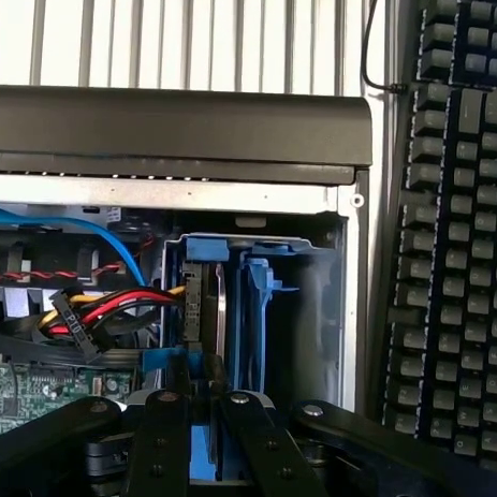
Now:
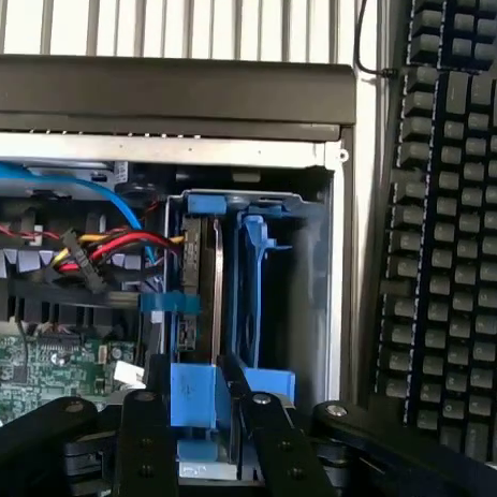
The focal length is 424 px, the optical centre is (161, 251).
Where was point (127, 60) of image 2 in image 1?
[120, 92]
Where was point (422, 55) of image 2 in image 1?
[433, 71]
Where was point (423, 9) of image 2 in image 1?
[434, 22]
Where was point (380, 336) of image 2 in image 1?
[388, 367]
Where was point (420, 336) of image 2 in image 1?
[430, 367]
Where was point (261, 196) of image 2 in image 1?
[266, 239]
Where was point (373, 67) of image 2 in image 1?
[380, 81]
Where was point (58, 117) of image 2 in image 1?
[44, 157]
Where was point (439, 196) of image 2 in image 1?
[451, 222]
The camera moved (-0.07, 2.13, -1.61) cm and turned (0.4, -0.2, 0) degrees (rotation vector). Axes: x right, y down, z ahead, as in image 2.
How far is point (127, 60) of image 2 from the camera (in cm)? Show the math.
Same point in image 1: (120, 92)
Lens distortion: small
With the camera's turn undone = (120, 92) rotated by (-0.4, 0.2, 0) degrees = (122, 95)
Shift in y = 95 - 60 = 35 px
Pixels from centre = 95 - 251 = -156 px
Depth = (focal length * move down - pixels from centre * move ahead) / shift = (424 * 2.13 - (-156) * (-1.61)) / 35 = (903.12 - 251.16) / 35 = 651.96 / 35 = 18.6 cm
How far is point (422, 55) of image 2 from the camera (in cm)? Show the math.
Same point in image 1: (433, 71)
Lens distortion: small
With the camera's turn undone = (433, 71) rotated by (-0.4, 0.2, 0) degrees = (434, 74)
Shift in y = 74 - 55 = 19 px
Pixels from centre = 74 - 251 = -177 px
Depth = (focal length * move down - pixels from centre * move ahead) / shift = (424 * 2.13 - (-177) * (-1.61)) / 19 = (903.12 - 284.97) / 19 = 618.15 / 19 = 32.5 cm
